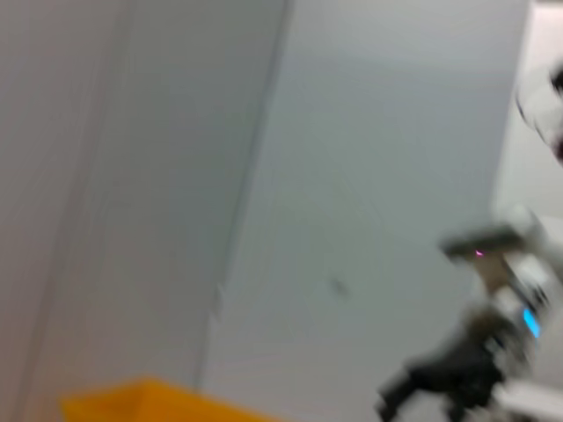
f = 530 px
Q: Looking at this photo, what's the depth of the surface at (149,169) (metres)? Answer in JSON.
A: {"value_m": 0.597}
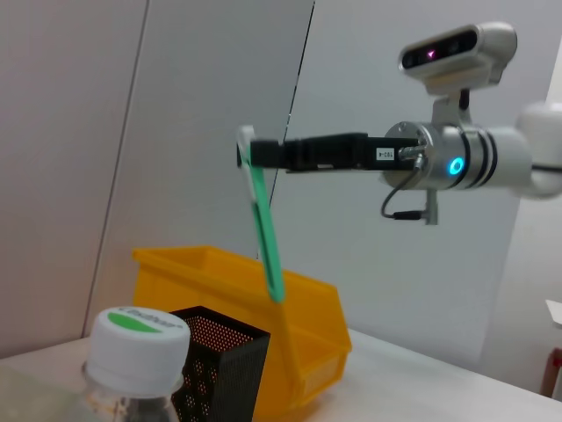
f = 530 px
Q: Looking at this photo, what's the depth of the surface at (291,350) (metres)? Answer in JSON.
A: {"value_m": 0.481}
